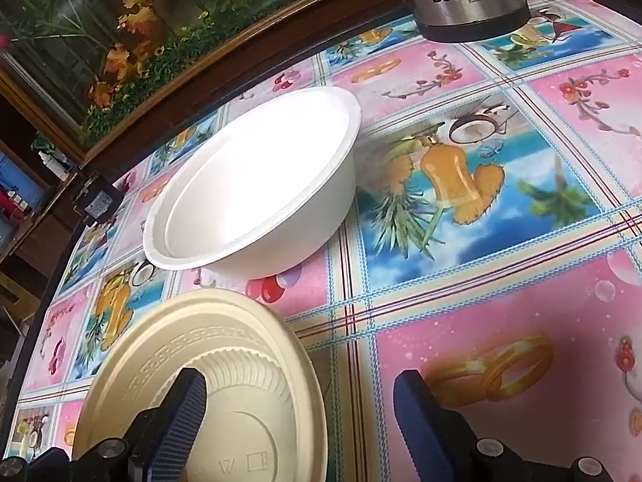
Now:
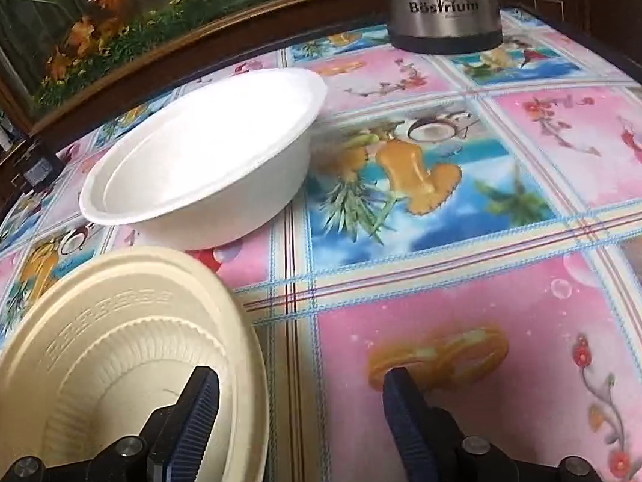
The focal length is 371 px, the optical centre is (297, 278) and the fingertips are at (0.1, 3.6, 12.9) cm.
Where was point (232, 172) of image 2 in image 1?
[284, 209]
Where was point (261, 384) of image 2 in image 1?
[318, 404]
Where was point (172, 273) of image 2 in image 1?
[233, 312]
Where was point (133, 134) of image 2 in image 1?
[185, 168]
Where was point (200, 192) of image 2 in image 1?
[256, 232]
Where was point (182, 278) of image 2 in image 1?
[242, 316]
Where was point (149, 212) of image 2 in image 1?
[211, 255]
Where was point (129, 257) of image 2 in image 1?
[194, 300]
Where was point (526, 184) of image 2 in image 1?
[568, 178]
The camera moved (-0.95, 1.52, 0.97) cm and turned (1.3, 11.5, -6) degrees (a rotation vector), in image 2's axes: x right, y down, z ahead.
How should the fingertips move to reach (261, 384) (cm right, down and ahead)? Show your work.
Same point in image 1: (318, 404)
Lens distortion: too large to triangulate
Estimated depth ≈ 9.7 cm
Right of the camera = (x - centre x) · depth / focal length = (261 - 297) · 9.7 / 371 = -0.9 cm
Down from the camera = (y - centre y) · depth / focal length = (384 - 278) · 9.7 / 371 = 2.8 cm
Offset = (right, down, depth) - fingertips = (-0.9, 2.8, 9.7) - (0.1, 3.6, 12.9) = (-1.0, -0.8, -3.2) cm
Between the fingers? maybe
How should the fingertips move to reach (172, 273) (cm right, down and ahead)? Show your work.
Same point in image 1: (233, 312)
Lens distortion: small
With the camera's turn undone = (233, 312) rotated by (-1.3, -11.5, 6) degrees = (148, 311)
Disparity in y = 311 - 273 = 38 px
Pixels from centre = 311 - 278 = 33 px
Depth = (focal length · move down - pixels from centre · move ahead) / disparity = (371 · 1.52 - 33 · 0.97) / 38 = (563.92 - 32.01) / 38 = 531.91 / 38 = 14.0 cm
Right of the camera ≈ -4.9 cm
Down from the camera ≈ -0.2 cm
Offset = (right, down, depth) - fingertips = (-4.9, -0.2, 14.0) - (0.1, 3.6, 12.9) = (-5.0, -3.8, 1.1) cm
Between the fingers? no
